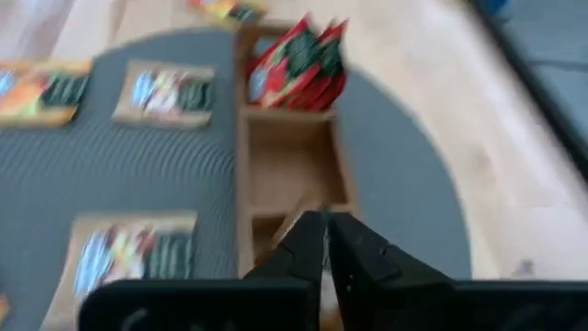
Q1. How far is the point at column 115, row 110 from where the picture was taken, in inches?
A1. Roughly 9.4 inches from the viewpoint.

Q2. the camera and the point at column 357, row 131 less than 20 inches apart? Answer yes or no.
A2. yes

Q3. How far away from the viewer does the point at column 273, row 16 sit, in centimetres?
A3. About 34.7 centimetres.

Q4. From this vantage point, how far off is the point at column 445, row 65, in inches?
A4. Around 14.7 inches.

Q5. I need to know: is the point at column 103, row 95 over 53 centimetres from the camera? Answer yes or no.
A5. no

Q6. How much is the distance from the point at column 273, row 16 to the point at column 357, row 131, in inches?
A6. I get 7.0 inches.

